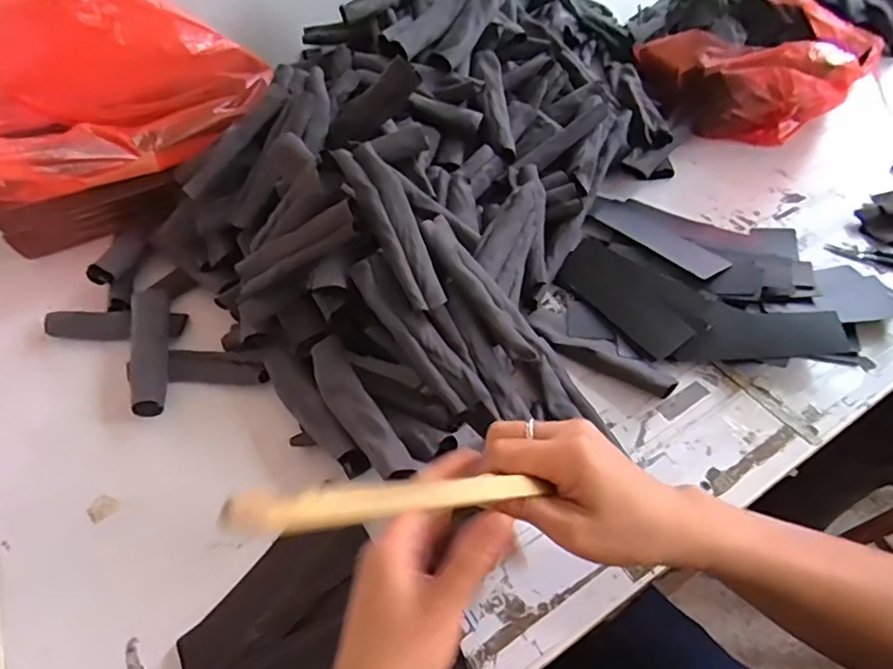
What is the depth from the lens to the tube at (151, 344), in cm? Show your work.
Edge pixels: (151, 288), (146, 417)
True size across the view ≈ 13.0 cm
Size in the image = √((151 − 146)² + (417 − 288)²) = 129 px
Focal length ≈ 550 px
Distance = focal length × true size / size in the image = 550 × 13.0 / 129 = 55.4 cm
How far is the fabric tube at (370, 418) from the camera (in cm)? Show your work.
Edge pixels: (314, 345), (404, 477)
True size across the view ≈ 13.0 cm
Size in the image = √((404 − 314)² + (477 − 345)²) = 160 px
Distance = focal length × true size / size in the image = 550 × 13.0 / 160 = 44.7 cm
